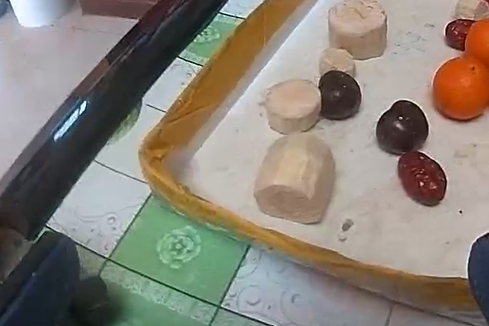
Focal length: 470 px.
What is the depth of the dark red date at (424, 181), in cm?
22.3
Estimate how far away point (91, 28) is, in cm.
173.1
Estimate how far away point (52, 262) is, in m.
0.087
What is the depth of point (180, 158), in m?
0.227
